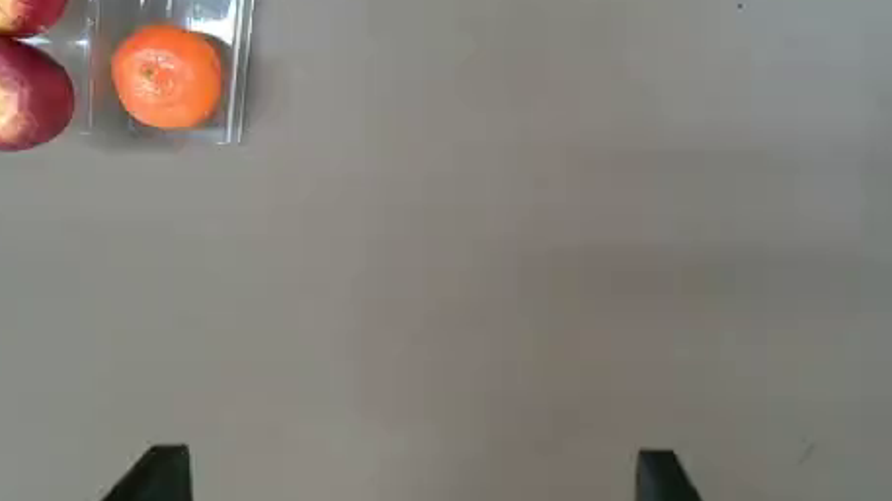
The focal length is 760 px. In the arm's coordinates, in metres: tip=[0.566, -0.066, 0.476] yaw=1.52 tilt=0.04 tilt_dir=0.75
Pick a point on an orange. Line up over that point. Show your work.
Orange: pixel (166, 77)
Going straight down, the gripper lands at: (442, 188)
Offset right in the picture ≈ -0.190 m
Offset up in the picture ≈ 0.090 m
Picture right, in the arm's axes = (cos(yaw), sin(yaw)) = (cos(1.52), sin(1.52)) = (0.051, 0.999)
Picture up, in the arm's axes = (-sin(yaw), cos(yaw)) = (-0.999, 0.051)
Move = offset right × picture right + offset up × picture up = -0.190 × (0.051, 0.999) + 0.090 × (-0.999, 0.051) = (-0.100, -0.185) m
Goal = tip + move = (0.566, -0.066) + (-0.100, -0.185) = (0.466, -0.251) m
Distance to move = √((-0.100)² + (-0.185)²) = 0.210 m
Lined up to begin with (within 0.02 m)? 0.210 ≥ 0.02, so no
